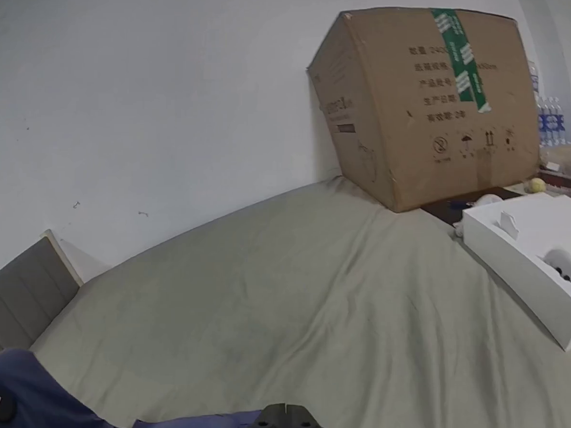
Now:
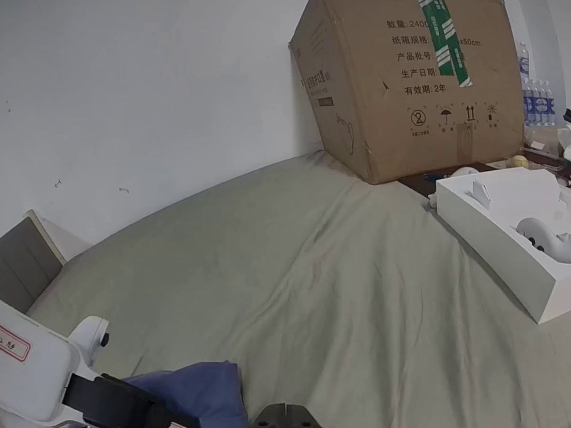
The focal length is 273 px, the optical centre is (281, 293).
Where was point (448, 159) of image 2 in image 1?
[469, 185]
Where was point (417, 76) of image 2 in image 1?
[439, 103]
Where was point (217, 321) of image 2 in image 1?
[253, 354]
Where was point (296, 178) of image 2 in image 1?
[319, 205]
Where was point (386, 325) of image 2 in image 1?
[425, 359]
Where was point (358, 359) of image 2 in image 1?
[400, 393]
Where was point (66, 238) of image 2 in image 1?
[84, 259]
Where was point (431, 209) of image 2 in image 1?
[458, 238]
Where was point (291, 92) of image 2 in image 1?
[309, 118]
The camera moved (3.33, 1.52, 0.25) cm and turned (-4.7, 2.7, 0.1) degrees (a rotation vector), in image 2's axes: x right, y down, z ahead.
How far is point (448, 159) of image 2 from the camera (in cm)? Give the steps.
Same point in image 1: (469, 185)
Lens distortion: too large to triangulate
Depth ≈ 56.3 cm
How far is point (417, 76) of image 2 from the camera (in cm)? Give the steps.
Same point in image 1: (439, 103)
Lens distortion: too large to triangulate
Depth ≈ 43.9 cm
